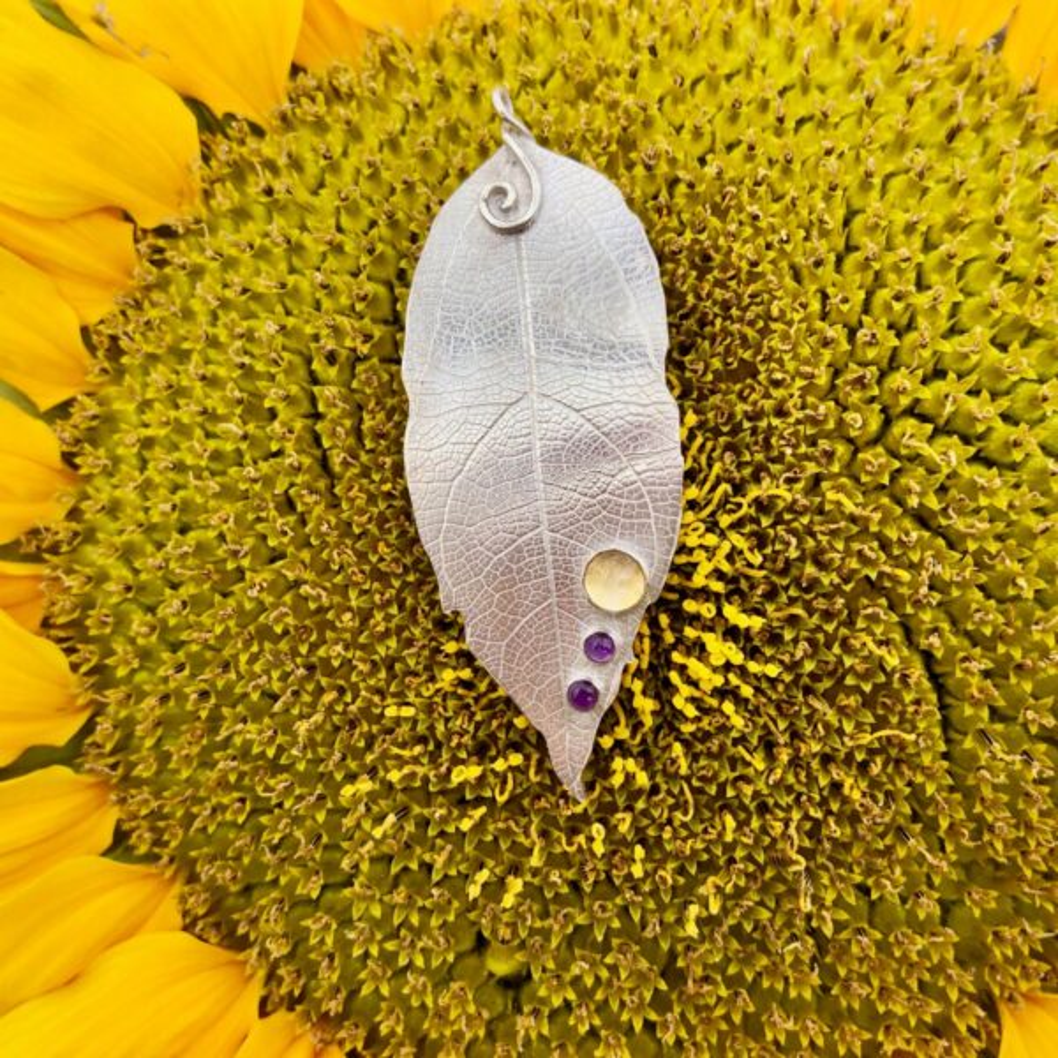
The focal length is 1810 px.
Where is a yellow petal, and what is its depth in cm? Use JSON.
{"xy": [284, 1041], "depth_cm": 19.7}
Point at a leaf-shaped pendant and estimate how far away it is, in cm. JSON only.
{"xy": [542, 429], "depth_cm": 16.6}
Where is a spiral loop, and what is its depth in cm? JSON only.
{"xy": [506, 186], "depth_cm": 17.1}
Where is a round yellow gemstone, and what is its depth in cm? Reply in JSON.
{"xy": [614, 581], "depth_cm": 16.5}
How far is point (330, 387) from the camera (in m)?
0.19
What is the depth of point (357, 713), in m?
0.18
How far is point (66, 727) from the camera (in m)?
0.21
